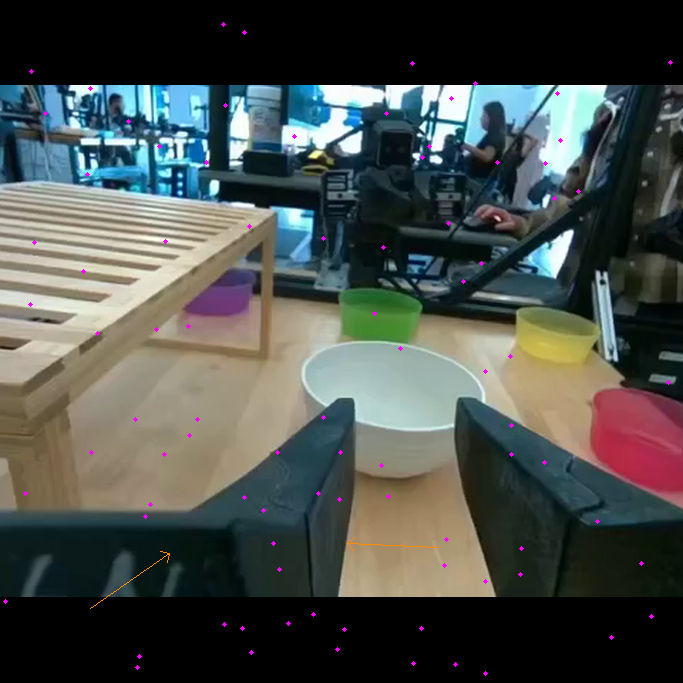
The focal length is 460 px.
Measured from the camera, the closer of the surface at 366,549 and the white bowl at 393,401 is the surface at 366,549.
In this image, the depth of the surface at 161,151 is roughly 4054mm.
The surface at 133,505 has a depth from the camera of 315mm.
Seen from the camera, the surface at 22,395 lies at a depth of 143mm.
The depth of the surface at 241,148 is 1299mm.
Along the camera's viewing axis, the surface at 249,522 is 40mm out.
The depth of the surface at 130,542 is 36mm.
